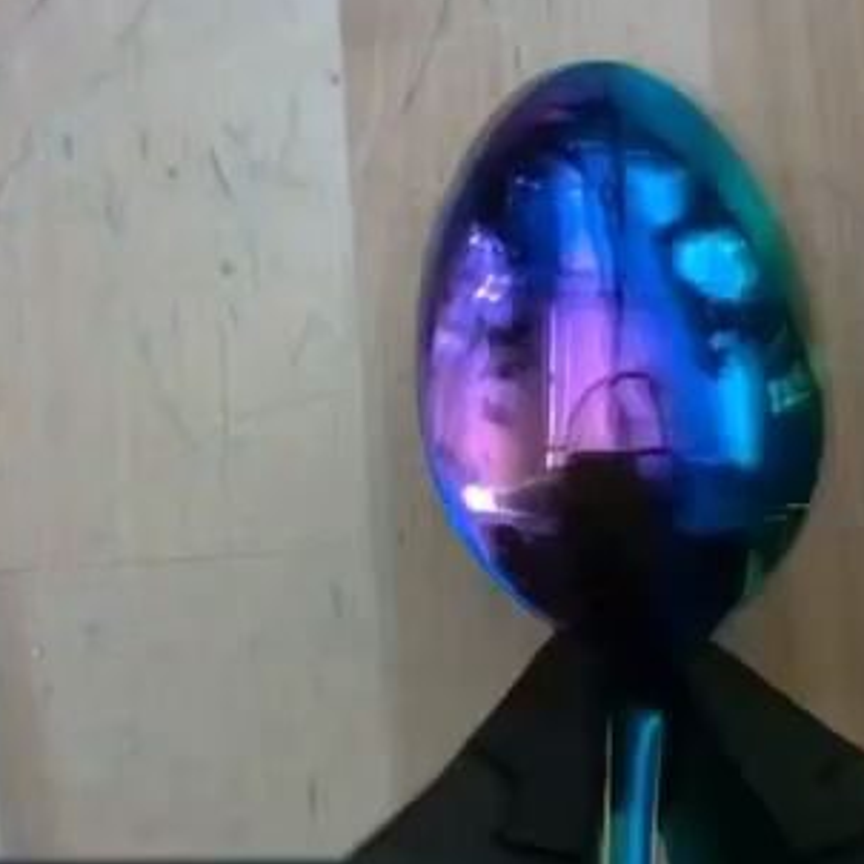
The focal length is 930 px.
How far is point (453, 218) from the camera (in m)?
0.09
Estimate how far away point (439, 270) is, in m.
0.09
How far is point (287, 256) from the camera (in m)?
0.10
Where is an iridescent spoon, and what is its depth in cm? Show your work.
Pixel: (622, 393)
Edges: (479, 560), (808, 497)
Size in pixels = √((808 − 479)² + (560 − 497)²) = 335 px
Real size ≈ 3.3 cm
Distance = focal length × real size ÷ size in pixels = 930 × 3.3 ÷ 335 = 9.2 cm
